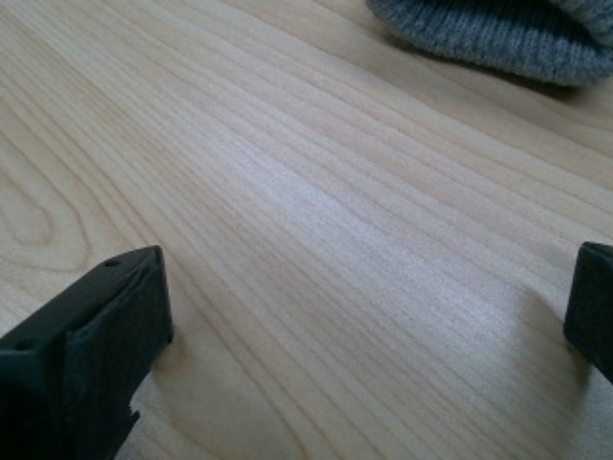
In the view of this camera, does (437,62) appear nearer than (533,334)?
No

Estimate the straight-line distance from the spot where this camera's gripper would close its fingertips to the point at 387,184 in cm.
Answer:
2.1

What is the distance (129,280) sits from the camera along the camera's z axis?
0.069 m

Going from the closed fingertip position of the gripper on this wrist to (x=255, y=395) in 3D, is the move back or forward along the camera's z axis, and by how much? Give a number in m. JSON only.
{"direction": "back", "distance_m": 0.020}

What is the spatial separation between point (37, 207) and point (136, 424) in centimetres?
6.6

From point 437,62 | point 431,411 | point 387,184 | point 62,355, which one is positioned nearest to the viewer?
point 62,355

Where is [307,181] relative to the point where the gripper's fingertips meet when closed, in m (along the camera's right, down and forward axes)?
(-0.015, -0.020, 0.005)

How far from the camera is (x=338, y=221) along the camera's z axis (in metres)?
0.111

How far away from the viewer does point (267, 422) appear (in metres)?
0.089

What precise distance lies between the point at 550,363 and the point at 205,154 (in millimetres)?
104

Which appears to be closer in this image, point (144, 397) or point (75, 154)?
point (144, 397)

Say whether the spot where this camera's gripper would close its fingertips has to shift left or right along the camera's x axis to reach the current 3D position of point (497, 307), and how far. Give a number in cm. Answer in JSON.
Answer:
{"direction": "right", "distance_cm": 3.1}

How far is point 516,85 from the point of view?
0.130 meters

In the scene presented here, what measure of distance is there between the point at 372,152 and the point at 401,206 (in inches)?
0.76

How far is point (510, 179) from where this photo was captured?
114mm

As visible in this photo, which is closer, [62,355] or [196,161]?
[62,355]

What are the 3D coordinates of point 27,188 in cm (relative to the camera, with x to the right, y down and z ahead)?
(-7.8, -1.2, 12.0)

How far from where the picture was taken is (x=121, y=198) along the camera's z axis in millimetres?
117

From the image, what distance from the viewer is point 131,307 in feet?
0.222

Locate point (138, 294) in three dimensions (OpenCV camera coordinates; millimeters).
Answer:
(-28, 11, 70)

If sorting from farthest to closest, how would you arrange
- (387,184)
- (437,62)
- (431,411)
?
1. (437,62)
2. (387,184)
3. (431,411)

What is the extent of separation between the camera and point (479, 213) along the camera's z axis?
0.359 ft

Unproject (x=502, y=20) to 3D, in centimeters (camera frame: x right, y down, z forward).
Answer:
(6.1, -6.5, 12.4)

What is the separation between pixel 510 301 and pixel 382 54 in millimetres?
90

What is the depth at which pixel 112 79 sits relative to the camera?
0.139 meters

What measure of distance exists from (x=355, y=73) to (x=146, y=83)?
0.068m
